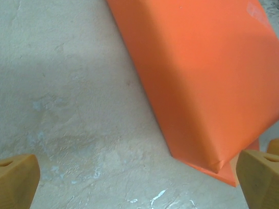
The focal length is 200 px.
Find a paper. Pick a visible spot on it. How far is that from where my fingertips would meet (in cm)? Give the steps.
Where the fingertips would meet: at (135, 160), depth: about 9.4 cm
Paper: at (207, 53), depth: about 17.7 cm
Ahead = object depth - fingertip depth = 17.7 - 9.4 = 8.3 cm
Right of the fingertips: about 6.5 cm
Down from the fingertips: about -6.5 cm
Distance = sqrt(ahead^2 + right^2 + down^2) = sqrt(8.3^2 + 6.5^2 + (-6.5)^2) = 12.4 cm
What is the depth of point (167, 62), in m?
0.171
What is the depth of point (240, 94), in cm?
17.8
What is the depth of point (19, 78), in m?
0.185
